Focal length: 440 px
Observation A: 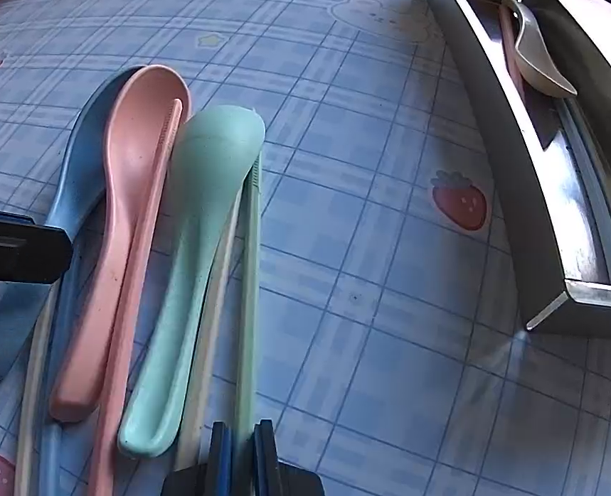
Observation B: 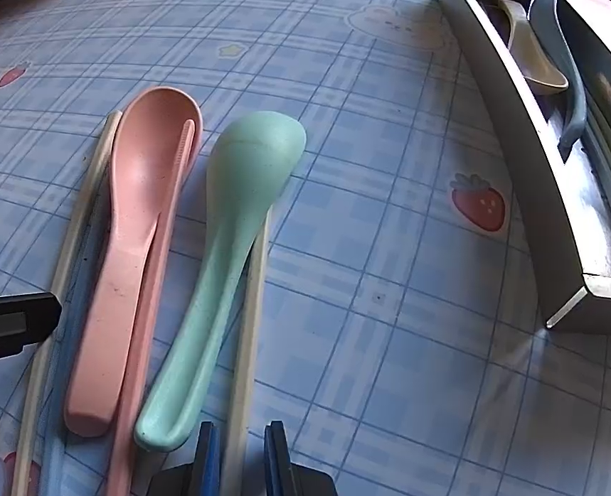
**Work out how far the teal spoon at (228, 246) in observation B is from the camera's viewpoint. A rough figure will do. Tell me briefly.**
Around 15 centimetres.

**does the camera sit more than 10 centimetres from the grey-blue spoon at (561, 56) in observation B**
yes

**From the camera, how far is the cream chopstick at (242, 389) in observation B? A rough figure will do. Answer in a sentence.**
The cream chopstick at (242, 389) in observation B sits about 13 centimetres away.

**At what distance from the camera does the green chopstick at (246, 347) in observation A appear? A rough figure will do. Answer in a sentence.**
I'd estimate 14 centimetres.

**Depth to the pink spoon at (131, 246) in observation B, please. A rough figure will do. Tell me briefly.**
Close to 15 centimetres.

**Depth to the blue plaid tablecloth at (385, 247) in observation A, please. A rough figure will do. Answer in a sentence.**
It's about 16 centimetres away.

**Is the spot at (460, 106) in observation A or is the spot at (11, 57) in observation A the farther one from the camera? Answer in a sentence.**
It would be the spot at (11, 57) in observation A.

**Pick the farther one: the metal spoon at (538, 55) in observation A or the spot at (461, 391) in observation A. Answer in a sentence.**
That would be the metal spoon at (538, 55) in observation A.

